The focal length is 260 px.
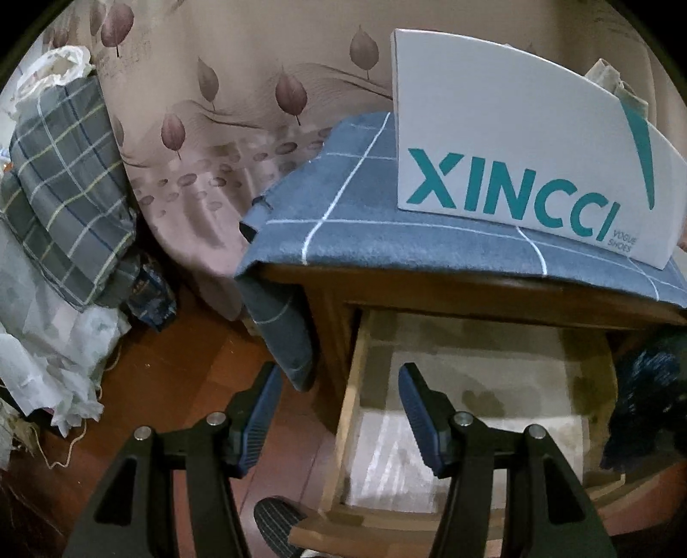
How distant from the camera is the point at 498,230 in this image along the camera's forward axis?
13.7 centimetres

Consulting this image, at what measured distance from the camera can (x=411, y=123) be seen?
12.1cm

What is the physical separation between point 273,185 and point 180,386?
0.588 meters

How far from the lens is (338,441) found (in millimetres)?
217

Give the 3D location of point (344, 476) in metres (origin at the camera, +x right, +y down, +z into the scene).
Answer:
(0.005, 0.184, 0.224)

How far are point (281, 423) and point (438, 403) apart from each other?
550mm

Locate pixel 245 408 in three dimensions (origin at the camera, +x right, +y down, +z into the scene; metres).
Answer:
(-0.033, 0.039, 0.083)

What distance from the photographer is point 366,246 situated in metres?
0.132

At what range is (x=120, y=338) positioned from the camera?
2.392ft

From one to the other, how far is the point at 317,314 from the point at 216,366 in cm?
54.5

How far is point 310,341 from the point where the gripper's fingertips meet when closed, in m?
0.190

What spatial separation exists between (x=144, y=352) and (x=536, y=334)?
1.040 metres

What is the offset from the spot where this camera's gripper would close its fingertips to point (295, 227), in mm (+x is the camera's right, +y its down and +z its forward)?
(-27, -77, 26)

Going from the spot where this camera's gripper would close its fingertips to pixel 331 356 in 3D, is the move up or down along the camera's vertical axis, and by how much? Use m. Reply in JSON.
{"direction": "down", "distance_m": 0.037}

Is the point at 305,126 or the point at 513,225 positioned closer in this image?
the point at 513,225

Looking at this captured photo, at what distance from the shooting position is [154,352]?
693 millimetres

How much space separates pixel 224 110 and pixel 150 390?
75.9 cm

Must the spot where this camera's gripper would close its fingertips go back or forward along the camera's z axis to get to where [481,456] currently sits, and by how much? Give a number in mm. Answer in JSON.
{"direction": "back", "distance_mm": 74}

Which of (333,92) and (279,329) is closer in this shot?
(279,329)

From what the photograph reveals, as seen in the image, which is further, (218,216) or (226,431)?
(218,216)

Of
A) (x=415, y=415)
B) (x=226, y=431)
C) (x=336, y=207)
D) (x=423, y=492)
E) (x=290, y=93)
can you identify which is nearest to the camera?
(x=226, y=431)

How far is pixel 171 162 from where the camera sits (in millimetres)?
434

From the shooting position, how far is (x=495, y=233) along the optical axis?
0.134 meters

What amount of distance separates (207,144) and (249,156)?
4.02 inches

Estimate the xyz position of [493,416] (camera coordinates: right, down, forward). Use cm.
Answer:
(19.4, 15.2, 26.6)

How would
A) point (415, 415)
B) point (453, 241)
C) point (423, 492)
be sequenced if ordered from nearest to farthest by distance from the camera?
point (415, 415) < point (453, 241) < point (423, 492)

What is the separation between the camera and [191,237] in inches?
20.86
